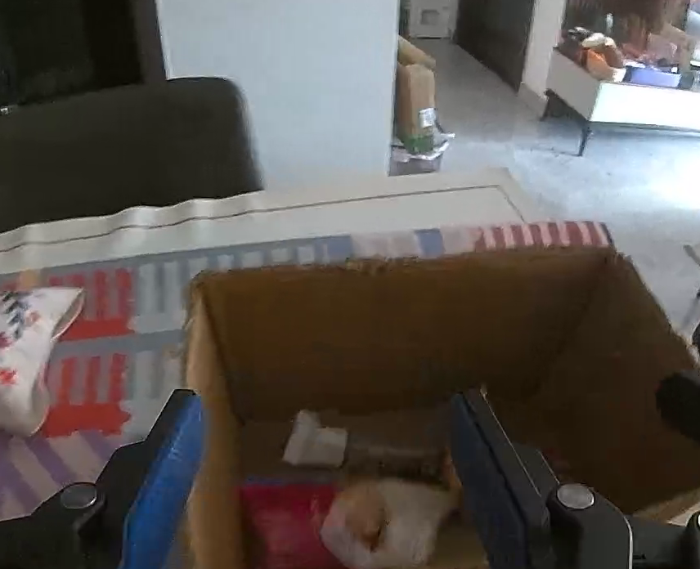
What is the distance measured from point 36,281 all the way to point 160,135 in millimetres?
227

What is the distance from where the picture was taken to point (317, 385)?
31.2 cm

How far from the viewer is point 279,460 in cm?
31.4

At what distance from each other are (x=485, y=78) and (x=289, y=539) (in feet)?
9.651

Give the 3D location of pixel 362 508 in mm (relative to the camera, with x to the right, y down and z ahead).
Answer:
(8, 124, 260)

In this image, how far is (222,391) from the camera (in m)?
0.270

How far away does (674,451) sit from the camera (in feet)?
0.696

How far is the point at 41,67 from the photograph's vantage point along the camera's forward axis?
111.1 centimetres

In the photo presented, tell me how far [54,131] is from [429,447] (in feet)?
1.762

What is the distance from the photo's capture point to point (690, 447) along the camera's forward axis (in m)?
0.199

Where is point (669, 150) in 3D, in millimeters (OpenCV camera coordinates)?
(1732, -708, 2251)

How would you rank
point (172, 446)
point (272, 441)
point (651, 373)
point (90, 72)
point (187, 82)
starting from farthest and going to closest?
point (90, 72), point (187, 82), point (272, 441), point (651, 373), point (172, 446)

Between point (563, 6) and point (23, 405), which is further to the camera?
point (563, 6)

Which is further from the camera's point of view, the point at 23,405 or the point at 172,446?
the point at 23,405

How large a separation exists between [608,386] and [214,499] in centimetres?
23.2

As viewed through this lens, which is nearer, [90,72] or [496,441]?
[496,441]

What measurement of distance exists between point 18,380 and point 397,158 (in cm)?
137.0

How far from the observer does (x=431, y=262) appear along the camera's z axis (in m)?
0.251

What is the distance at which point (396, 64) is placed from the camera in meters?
1.338

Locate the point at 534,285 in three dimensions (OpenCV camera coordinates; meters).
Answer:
(0.104, 0.001, 0.270)

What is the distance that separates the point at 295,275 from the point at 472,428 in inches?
6.07

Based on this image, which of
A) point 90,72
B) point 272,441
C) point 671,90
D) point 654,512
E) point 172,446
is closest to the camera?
point 172,446

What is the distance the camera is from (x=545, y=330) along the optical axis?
0.990 ft
